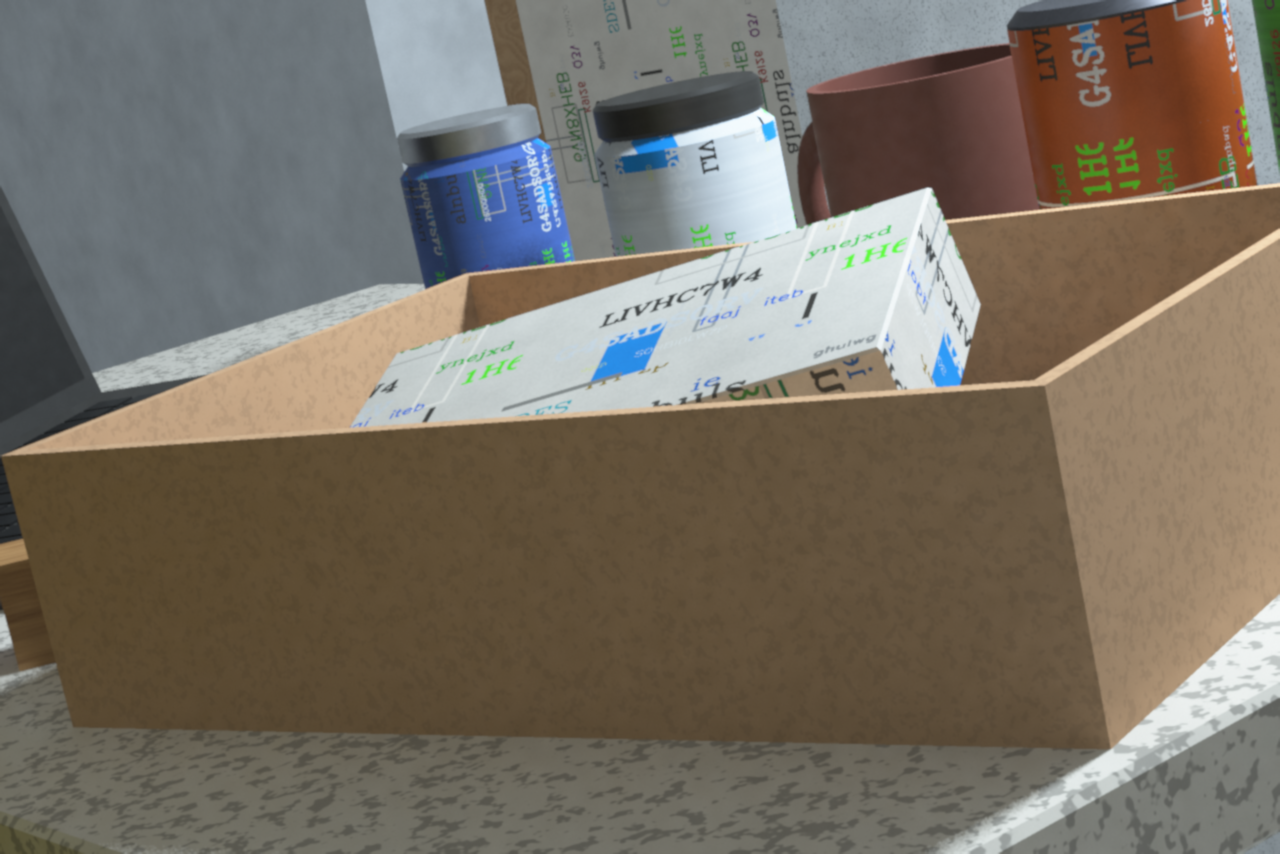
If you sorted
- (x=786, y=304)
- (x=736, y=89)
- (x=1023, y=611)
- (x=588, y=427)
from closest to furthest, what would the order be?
(x=1023, y=611)
(x=588, y=427)
(x=786, y=304)
(x=736, y=89)

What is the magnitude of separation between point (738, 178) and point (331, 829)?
0.53m

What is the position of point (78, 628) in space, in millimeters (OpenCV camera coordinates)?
(-146, 52, 687)

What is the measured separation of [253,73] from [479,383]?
138.1 cm

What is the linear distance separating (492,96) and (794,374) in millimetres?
1361

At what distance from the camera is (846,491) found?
0.54m

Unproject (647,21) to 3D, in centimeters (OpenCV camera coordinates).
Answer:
(1.3, -69.7, 455.3)

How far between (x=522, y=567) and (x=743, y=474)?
0.220ft

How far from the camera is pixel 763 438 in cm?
55.0

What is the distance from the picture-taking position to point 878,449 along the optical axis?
1.754 ft

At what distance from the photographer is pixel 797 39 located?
1627 millimetres

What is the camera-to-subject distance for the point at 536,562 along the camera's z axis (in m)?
0.59

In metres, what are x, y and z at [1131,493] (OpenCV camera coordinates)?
(0.100, 0.014, 0.538)

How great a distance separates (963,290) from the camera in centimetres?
67.4

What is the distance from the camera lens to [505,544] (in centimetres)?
59.7

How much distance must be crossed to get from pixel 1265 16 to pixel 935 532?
0.35m

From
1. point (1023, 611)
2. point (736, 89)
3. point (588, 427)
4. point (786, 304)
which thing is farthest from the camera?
point (736, 89)

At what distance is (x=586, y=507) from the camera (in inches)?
22.88

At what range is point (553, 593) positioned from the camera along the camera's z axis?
1.947ft

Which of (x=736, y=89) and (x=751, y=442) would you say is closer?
(x=751, y=442)

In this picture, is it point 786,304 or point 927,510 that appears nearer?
point 927,510

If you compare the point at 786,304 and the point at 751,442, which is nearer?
the point at 751,442

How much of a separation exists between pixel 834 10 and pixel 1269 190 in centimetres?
93.4
